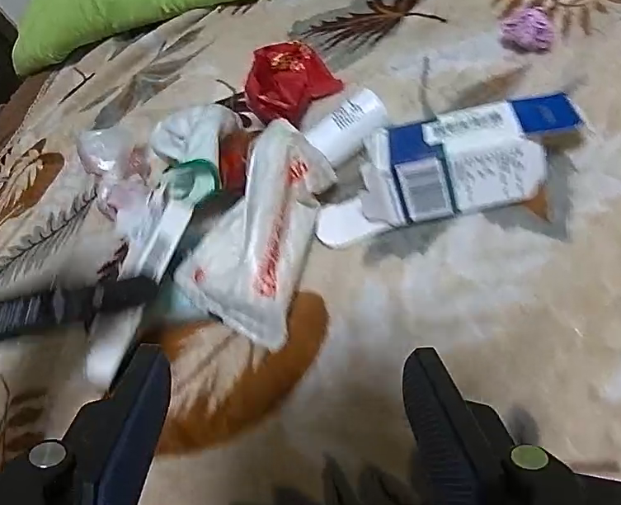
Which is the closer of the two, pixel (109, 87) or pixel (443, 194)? pixel (443, 194)
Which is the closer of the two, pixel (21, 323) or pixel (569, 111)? pixel (21, 323)
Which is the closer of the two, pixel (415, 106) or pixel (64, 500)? pixel (64, 500)
